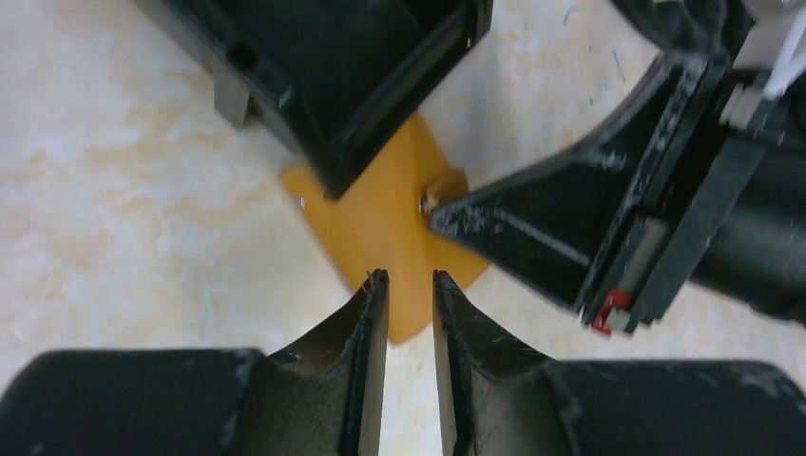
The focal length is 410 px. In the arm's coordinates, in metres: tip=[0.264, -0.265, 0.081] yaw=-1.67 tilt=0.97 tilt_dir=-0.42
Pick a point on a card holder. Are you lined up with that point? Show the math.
Card holder: pixel (379, 233)
Spot straight below the gripper: (354, 269)
Error right in the image: about 0.010 m
Error up in the image: about 0.018 m
Image right, in the arm's axes = (cos(yaw), sin(yaw)) = (cos(-1.67), sin(-1.67)) = (-0.099, -0.995)
Image up, in the arm's axes = (-sin(yaw), cos(yaw)) = (0.995, -0.099)
Move = error right * image right + error up * image up = 0.010 * (-0.099, -0.995) + 0.018 * (0.995, -0.099) = (0.017, -0.012) m
Goal = tip + move = (0.264, -0.265) + (0.017, -0.012) = (0.281, -0.277) m
Length of the move = sqrt(0.017^2 + (-0.012)^2) = 0.021 m
Lined up (within 0.02 m)? 0.021 >= 0.02, so no
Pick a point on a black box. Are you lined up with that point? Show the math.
Black box: pixel (352, 75)
Spot straight below the gripper: (354, 269)
Error right in the image: about -0.004 m
Error up in the image: about 0.098 m
Image right, in the arm's axes = (cos(yaw), sin(yaw)) = (cos(-1.67), sin(-1.67)) = (-0.099, -0.995)
Image up, in the arm's axes = (-sin(yaw), cos(yaw)) = (0.995, -0.099)
Move = error right * image right + error up * image up = -0.004 * (-0.099, -0.995) + 0.098 * (0.995, -0.099) = (0.098, -0.006) m
Goal = tip + move = (0.264, -0.265) + (0.098, -0.006) = (0.362, -0.271) m
Length of the move = sqrt(0.098^2 + (-0.006)^2) = 0.098 m
Lined up (within 0.02 m)? 0.098 >= 0.02, so no
